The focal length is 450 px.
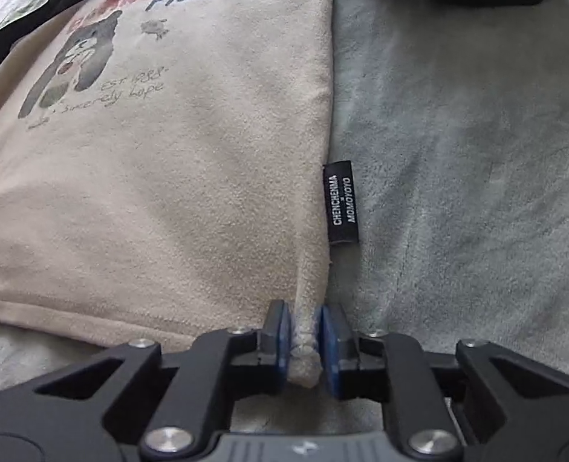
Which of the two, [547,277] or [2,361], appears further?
[2,361]

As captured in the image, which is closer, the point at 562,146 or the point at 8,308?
the point at 562,146

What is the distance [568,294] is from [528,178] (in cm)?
5.1

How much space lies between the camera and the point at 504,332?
0.14 meters

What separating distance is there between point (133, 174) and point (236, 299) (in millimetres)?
106

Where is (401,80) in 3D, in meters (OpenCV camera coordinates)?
(0.057, -0.073, 0.206)

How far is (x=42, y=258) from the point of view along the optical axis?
22.2 centimetres

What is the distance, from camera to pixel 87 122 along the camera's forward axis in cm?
28.2

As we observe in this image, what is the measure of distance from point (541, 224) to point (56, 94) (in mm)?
351

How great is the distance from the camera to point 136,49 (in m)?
0.31

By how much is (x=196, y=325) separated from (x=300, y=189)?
0.227 feet

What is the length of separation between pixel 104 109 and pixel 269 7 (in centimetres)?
13.1

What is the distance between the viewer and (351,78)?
0.22m

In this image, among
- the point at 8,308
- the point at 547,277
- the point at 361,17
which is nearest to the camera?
the point at 547,277

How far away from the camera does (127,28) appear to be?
0.35 metres

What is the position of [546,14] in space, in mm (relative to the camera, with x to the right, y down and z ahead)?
(145, -118, 197)

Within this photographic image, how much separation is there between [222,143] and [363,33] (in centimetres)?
10.1

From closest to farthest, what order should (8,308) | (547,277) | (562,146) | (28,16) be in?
(547,277)
(562,146)
(8,308)
(28,16)

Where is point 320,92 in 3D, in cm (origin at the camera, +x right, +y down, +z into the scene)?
(1.7, -6.7, 21.1)

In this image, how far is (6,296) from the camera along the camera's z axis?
8.58 inches

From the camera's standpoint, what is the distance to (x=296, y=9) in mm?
257

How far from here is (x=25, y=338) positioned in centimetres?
20.4
